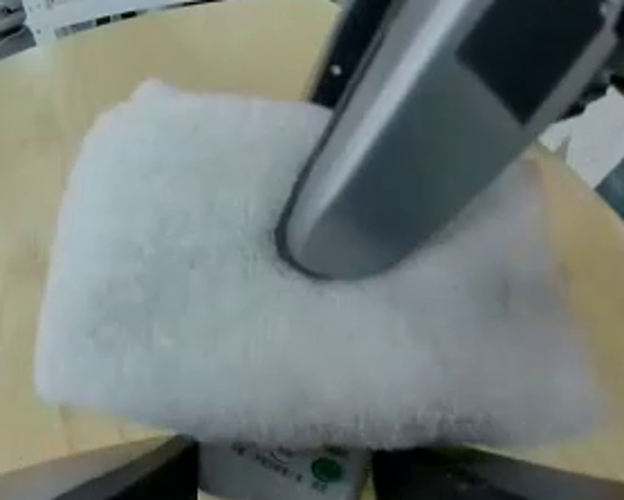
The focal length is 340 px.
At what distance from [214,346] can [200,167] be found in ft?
0.16

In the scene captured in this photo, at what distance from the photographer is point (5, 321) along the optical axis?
0.12 m

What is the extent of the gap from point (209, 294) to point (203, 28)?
371 mm

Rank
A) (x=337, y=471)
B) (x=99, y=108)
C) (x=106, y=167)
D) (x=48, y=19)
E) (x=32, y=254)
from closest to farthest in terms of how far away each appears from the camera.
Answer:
(x=337, y=471) < (x=106, y=167) < (x=32, y=254) < (x=99, y=108) < (x=48, y=19)

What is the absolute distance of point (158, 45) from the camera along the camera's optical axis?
0.984 feet

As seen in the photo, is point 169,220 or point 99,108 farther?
point 99,108

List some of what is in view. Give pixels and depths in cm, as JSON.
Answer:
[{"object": "white remote control", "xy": [295, 485], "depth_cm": 5.8}, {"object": "white cloth", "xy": [209, 292], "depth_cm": 8.5}]

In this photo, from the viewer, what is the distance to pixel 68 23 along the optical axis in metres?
0.61

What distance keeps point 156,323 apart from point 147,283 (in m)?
0.01

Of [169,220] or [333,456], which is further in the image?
[169,220]

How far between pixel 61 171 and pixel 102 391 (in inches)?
6.58

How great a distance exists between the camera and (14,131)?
8.02 inches

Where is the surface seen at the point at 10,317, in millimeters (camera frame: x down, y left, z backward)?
(29, 136, -117)

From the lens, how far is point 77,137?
0.20 m

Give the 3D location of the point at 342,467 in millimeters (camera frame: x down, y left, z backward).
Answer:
(43, -7, -60)

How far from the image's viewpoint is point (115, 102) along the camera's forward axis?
23.1cm

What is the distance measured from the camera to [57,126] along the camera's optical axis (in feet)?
0.68

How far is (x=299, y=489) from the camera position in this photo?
0.191ft
